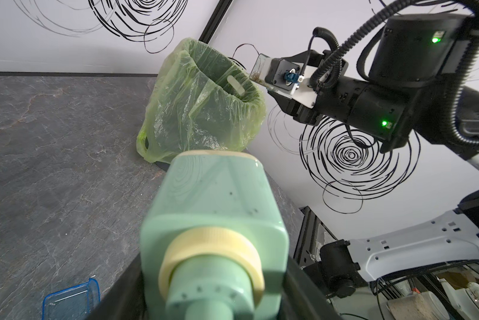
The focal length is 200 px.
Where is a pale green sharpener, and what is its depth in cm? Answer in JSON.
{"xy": [231, 189], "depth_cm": 8.6}
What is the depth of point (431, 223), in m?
0.367
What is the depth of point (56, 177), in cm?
34.4
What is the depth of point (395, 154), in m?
0.601
